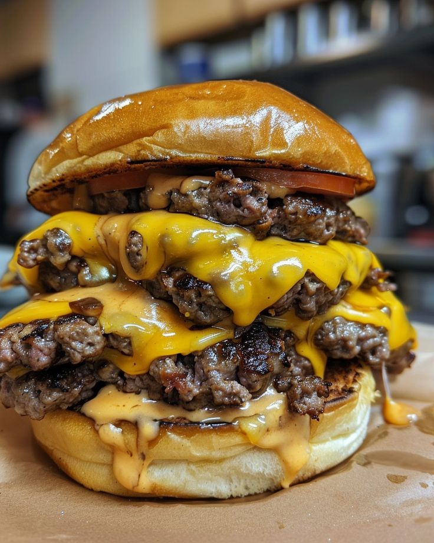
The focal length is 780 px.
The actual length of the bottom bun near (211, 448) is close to 9.1 cm.
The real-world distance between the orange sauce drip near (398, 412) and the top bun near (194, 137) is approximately 12.2 cm.
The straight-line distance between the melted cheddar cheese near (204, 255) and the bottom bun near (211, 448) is 5.6 cm.
